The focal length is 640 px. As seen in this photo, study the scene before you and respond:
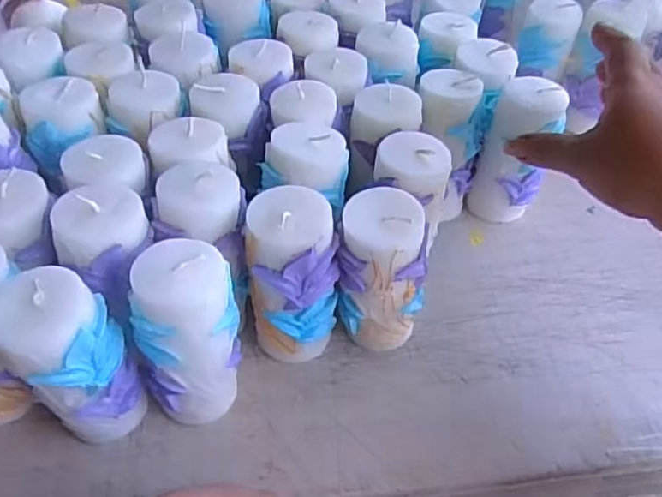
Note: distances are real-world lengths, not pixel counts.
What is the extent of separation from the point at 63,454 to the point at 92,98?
22.5 cm

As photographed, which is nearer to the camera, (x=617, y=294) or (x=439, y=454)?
(x=439, y=454)

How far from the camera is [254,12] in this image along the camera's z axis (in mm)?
528

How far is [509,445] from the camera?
384 mm

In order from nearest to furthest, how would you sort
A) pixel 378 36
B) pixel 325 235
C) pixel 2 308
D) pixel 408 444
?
pixel 2 308 < pixel 325 235 < pixel 408 444 < pixel 378 36

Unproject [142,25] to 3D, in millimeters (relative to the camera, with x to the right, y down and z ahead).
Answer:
(-143, -170, 500)

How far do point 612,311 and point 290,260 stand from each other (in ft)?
0.82

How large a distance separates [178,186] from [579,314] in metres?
0.29

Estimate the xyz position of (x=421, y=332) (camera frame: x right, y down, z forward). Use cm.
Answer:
(6.2, 5.7, 43.6)

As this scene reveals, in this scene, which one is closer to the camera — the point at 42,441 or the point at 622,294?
the point at 42,441

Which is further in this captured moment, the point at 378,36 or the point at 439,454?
the point at 378,36

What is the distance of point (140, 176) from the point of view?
0.39m

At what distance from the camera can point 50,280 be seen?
12.43 inches

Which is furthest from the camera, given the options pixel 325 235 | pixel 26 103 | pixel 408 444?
pixel 26 103

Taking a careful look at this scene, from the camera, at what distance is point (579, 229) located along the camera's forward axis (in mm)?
512

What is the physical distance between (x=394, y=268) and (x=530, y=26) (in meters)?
0.32

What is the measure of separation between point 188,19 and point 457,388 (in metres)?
0.34

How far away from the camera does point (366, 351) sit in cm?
42.3

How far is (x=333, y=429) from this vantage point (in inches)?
15.35

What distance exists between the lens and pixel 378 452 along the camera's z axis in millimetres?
381

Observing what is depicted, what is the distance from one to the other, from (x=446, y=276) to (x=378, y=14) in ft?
0.73

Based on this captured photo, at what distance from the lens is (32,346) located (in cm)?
30.6

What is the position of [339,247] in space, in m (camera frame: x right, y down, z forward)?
(0.005, -0.001, 0.366)
